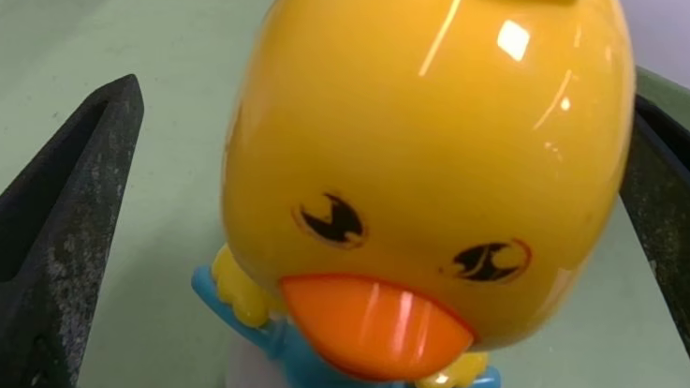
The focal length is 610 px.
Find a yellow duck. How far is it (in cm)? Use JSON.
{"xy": [428, 142], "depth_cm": 5.6}
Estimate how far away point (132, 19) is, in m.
0.203
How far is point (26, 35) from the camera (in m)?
0.195
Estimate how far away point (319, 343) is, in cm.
6.6
